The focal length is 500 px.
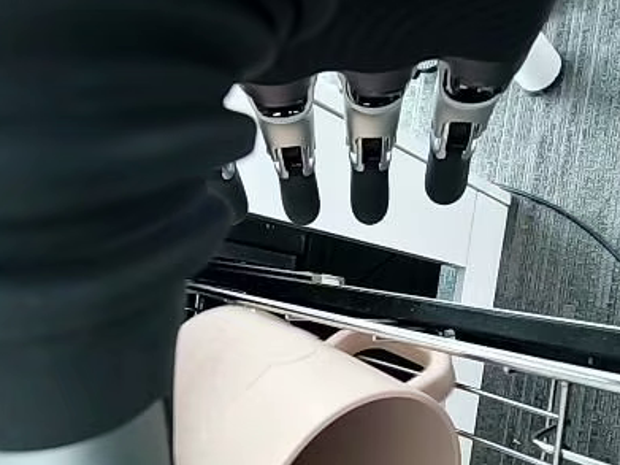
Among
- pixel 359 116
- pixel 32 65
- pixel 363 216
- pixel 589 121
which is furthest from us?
pixel 589 121

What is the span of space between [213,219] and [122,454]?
34mm

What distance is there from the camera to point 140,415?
0.069 m

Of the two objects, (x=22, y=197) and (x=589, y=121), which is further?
(x=589, y=121)

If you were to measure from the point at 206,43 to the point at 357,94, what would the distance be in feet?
0.296

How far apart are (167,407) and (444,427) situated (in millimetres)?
109

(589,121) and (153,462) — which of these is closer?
(153,462)

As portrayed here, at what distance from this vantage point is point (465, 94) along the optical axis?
0.445 ft

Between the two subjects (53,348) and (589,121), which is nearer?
(53,348)

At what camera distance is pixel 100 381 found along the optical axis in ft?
0.200

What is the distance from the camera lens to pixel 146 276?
0.194 feet

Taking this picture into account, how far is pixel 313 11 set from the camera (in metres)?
0.066

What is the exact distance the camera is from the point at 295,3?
0.201 ft

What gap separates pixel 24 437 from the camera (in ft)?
0.200

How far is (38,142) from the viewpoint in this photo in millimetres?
47

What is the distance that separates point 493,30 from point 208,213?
0.177 feet

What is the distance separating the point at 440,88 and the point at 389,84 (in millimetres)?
25

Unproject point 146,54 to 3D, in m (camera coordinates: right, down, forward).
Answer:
(-0.015, -0.016, 0.048)

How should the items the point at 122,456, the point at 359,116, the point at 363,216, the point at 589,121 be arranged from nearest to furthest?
the point at 122,456 < the point at 359,116 < the point at 363,216 < the point at 589,121

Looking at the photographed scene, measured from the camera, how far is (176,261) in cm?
6.2

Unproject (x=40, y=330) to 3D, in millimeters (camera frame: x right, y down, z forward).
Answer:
(-29, 11, 55)

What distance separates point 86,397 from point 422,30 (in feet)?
0.229

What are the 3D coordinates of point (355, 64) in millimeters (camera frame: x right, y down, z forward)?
(8, -28, 85)
